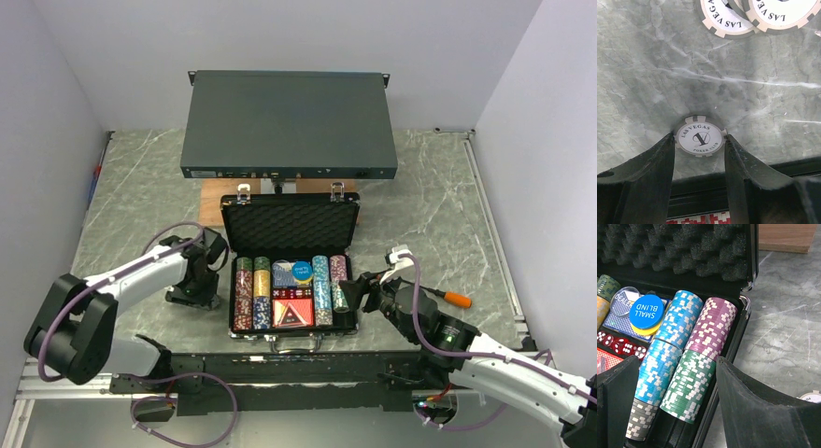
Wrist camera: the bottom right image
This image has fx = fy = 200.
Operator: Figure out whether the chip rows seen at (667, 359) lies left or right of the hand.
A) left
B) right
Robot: A) left
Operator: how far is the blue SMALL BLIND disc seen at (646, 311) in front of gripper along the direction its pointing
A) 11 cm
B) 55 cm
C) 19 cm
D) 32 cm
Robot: A) 11 cm
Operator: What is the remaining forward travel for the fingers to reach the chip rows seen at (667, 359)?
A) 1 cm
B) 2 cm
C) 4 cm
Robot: C) 4 cm
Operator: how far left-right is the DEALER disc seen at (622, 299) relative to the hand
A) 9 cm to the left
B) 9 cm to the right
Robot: A) 9 cm to the left
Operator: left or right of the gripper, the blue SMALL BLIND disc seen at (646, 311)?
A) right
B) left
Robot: B) left
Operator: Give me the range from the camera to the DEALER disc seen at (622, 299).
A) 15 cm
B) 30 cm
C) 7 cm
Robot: B) 30 cm
